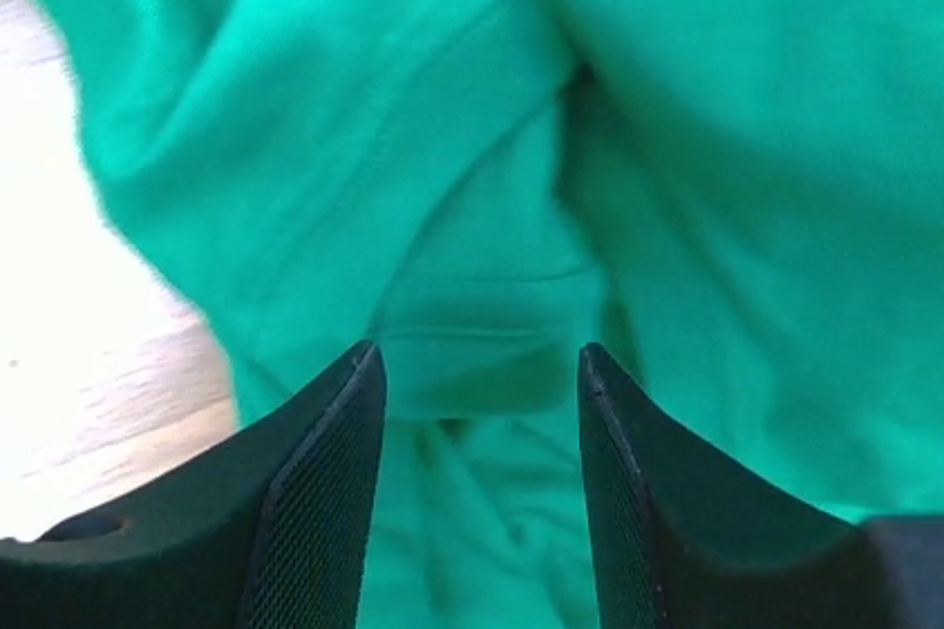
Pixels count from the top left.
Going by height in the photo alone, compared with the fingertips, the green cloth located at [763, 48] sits higher.
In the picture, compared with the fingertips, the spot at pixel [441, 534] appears lower.
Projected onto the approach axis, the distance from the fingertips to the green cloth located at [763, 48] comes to 2.1 centimetres.
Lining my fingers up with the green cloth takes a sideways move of 4.2 centimetres right.
